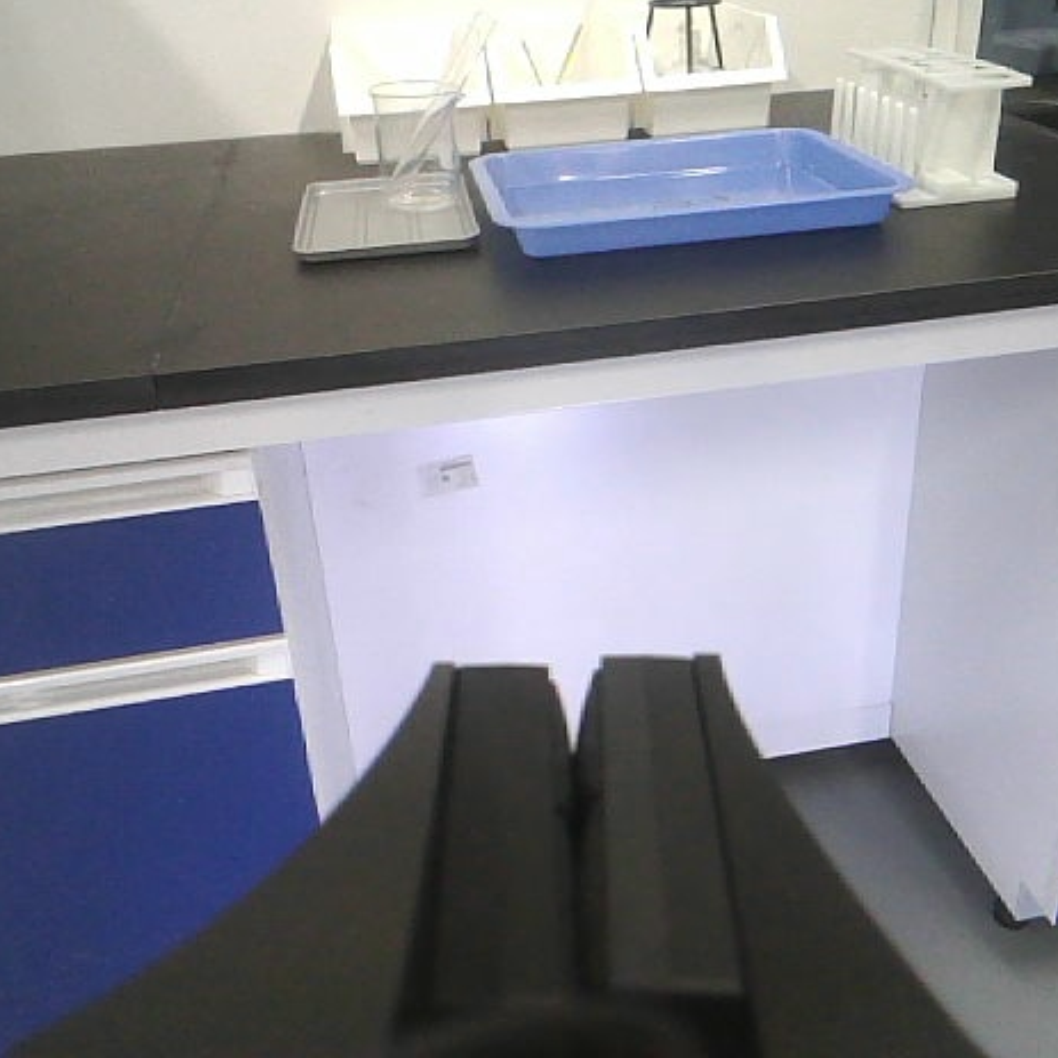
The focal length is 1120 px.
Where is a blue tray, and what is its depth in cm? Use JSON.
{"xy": [691, 179], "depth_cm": 103.7}
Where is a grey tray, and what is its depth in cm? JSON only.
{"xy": [339, 227], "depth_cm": 94.0}
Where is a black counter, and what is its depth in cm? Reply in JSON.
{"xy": [74, 273], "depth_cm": 86.2}
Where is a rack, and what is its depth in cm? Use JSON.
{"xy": [940, 124], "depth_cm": 91.7}
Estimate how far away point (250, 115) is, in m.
1.313
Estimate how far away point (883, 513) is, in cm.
127.3
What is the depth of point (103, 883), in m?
0.852
